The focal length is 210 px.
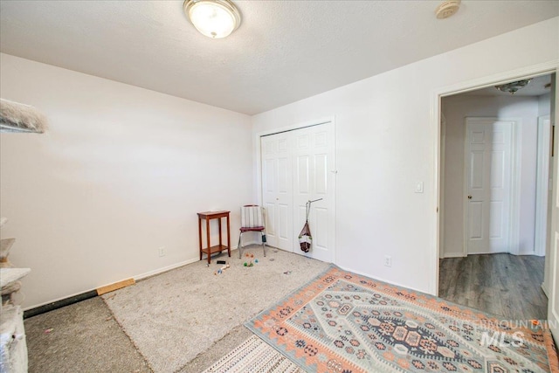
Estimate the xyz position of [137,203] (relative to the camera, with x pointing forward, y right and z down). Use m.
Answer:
(2.70, -1.79, 0.22)

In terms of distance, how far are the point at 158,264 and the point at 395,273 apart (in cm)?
296

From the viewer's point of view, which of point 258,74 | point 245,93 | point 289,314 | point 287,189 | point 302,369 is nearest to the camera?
point 302,369

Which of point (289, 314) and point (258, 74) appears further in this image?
point (258, 74)

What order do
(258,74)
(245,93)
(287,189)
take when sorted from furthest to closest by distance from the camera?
(287,189), (245,93), (258,74)

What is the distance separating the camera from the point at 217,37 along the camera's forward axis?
1657mm

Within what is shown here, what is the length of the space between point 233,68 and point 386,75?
66.6 inches

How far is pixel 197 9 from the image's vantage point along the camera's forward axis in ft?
4.59

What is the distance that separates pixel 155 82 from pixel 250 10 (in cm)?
169

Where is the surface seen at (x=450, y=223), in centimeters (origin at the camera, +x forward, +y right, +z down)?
(336, 269, 58)

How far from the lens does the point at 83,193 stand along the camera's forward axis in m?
2.33

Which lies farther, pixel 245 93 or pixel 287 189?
pixel 287 189

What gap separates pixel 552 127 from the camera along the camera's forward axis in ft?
6.88

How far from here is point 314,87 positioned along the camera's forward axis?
279cm

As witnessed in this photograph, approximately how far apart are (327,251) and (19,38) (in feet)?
12.4

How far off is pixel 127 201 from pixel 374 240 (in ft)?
9.95

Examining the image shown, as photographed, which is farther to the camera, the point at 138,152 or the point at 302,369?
the point at 138,152

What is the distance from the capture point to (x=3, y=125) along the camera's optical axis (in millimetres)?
700

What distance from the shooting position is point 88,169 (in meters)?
2.36

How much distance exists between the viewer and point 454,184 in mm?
3373

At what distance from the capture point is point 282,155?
3.58 meters

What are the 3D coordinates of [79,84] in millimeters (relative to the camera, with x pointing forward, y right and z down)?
(2303, -2164, -1103)

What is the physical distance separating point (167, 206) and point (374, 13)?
3.04 meters
